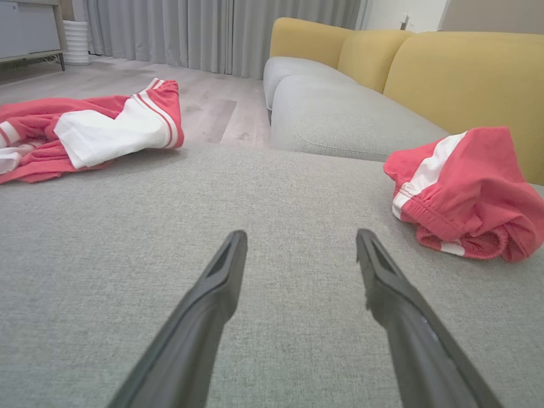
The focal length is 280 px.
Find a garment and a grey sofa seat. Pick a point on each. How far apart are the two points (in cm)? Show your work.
Garment: at (470, 202), depth ≈ 23.3 cm
Grey sofa seat: at (74, 254), depth ≈ 19.3 cm
Gap across the image ≈ 30.8 cm
Depth gap = 23.3 − 19.3 = 4.0 cm
Total distance = √(gap across the image² + depth gap²) = √(30.8² + 4.0²) = 31.1 cm
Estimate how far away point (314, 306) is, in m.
0.189
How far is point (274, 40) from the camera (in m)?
2.583
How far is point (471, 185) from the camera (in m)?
0.226
